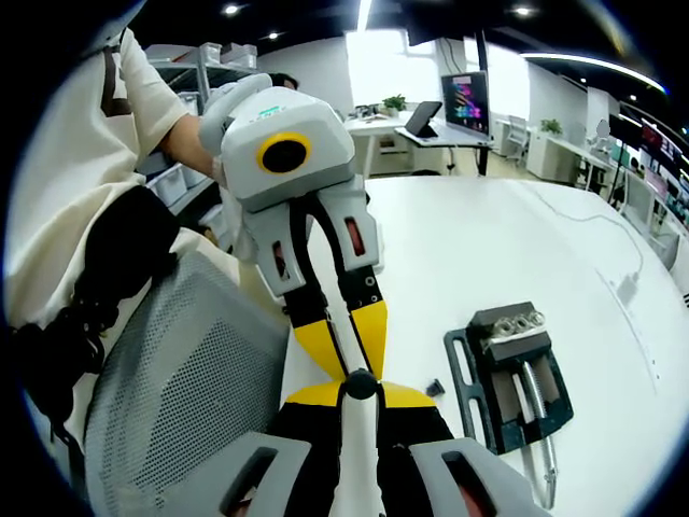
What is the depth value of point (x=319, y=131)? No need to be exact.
It's 4 in away.
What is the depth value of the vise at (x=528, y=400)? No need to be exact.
It's 6 in away.
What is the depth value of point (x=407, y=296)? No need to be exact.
It's 12 in away.
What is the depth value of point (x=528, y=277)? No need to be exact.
It's 11 in away.
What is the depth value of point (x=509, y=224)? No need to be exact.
It's 15 in away.
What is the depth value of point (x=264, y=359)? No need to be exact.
It's 10 in away.
